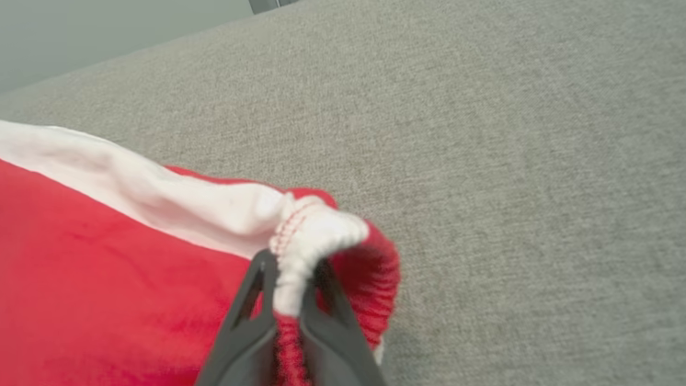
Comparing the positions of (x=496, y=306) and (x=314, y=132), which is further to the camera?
(x=314, y=132)

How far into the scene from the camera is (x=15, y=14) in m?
0.55

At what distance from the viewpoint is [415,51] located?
21.3cm

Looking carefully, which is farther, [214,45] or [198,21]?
[198,21]

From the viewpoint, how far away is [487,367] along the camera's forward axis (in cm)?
11.0

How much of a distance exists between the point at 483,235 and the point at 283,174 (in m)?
0.07

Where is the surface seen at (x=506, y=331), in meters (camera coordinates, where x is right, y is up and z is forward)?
(0.039, -0.034, 0.115)

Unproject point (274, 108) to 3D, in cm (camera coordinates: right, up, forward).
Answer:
(-3.1, 3.7, 20.2)

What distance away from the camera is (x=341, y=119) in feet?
0.61

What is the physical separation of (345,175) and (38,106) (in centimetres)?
23.9

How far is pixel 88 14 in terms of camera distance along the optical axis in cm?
57.0

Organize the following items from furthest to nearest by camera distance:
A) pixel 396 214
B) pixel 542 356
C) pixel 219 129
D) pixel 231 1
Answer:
pixel 231 1 > pixel 219 129 > pixel 396 214 > pixel 542 356

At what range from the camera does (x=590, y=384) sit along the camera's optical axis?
0.10 m

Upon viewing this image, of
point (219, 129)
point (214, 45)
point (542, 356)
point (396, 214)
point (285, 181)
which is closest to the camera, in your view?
point (542, 356)

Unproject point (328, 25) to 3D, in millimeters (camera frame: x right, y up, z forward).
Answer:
(-9, 92, 258)

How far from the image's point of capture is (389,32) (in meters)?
0.23

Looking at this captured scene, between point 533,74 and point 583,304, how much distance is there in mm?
98

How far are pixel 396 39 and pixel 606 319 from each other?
15.4 cm

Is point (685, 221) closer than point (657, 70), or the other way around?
point (685, 221)

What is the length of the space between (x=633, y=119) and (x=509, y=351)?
9.2 centimetres

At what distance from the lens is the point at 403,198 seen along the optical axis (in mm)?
150

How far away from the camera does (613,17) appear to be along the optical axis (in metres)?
0.20

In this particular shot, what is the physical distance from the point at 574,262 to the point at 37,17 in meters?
0.69
